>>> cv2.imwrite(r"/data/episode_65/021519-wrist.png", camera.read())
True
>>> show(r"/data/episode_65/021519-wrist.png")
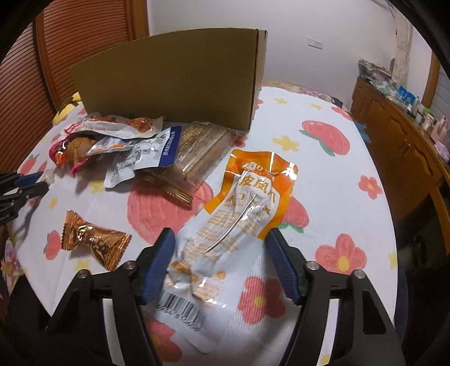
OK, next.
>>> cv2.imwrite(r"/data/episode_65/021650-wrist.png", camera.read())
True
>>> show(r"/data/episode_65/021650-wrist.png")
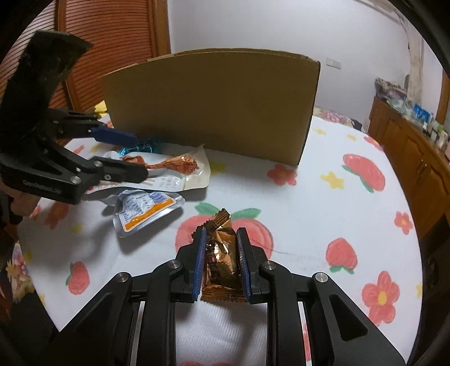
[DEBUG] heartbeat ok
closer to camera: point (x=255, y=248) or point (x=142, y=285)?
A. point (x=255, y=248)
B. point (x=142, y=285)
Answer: B. point (x=142, y=285)
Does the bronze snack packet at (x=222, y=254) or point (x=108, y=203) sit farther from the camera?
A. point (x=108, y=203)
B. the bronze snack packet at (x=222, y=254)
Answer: A. point (x=108, y=203)
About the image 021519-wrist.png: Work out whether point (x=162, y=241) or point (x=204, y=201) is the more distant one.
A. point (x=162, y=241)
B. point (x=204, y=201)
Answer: B. point (x=204, y=201)
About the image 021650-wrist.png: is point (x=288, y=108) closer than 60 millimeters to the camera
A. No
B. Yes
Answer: A. No
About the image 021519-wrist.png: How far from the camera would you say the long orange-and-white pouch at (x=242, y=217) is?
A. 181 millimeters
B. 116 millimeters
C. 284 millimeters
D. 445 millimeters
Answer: B. 116 millimeters
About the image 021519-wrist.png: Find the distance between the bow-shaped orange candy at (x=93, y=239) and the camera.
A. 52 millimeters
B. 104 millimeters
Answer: B. 104 millimeters
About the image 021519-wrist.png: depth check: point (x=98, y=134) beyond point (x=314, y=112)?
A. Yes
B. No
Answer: B. No
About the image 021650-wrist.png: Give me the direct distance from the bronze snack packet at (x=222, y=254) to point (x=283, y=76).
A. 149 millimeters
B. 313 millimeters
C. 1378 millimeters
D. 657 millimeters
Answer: A. 149 millimeters
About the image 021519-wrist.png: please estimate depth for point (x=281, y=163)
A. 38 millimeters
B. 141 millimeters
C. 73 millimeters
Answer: B. 141 millimeters
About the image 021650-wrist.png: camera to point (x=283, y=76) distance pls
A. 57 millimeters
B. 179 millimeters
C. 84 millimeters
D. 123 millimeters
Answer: D. 123 millimeters
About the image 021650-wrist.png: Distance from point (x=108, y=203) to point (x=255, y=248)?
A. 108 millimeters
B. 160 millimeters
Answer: B. 160 millimeters
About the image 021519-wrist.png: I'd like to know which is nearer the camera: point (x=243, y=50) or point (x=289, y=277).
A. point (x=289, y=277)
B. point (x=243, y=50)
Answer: A. point (x=289, y=277)
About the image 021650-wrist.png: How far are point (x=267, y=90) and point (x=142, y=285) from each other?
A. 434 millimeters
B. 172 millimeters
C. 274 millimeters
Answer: B. 172 millimeters
